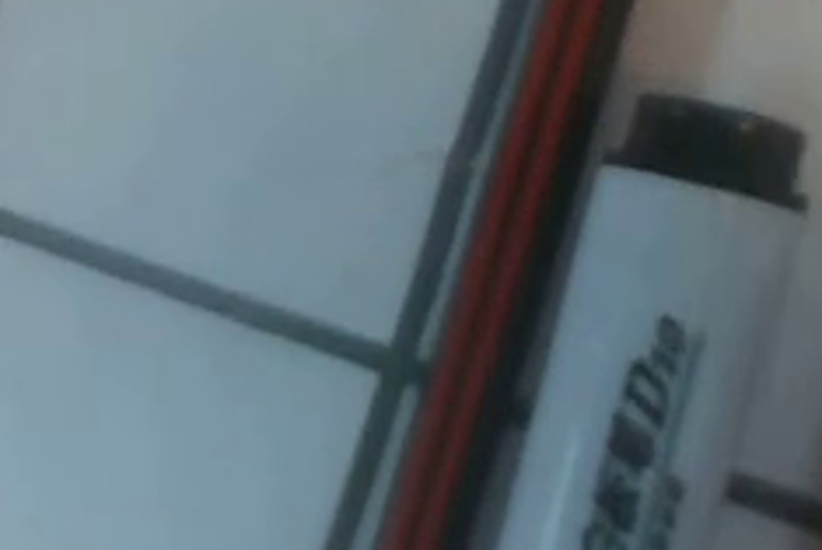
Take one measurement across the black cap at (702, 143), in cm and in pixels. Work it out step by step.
Physical size ≈ 1.3 cm
Edge pixels: (633, 126), (799, 168)
Size in the image = √((799 − 633)² + (168 − 126)²) = 171 px
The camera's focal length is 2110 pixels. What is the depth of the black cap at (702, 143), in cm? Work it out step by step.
Depth = focal length × physical size / size in the image = 2110 × 1.3 / 171 = 16.0 cm
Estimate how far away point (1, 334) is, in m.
0.194
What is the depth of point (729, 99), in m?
0.167
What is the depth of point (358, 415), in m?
0.179
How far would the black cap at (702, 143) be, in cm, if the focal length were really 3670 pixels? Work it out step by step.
Depth = focal length × physical size / size in the image = 3670 × 1.3 / 171 = 27.9 cm
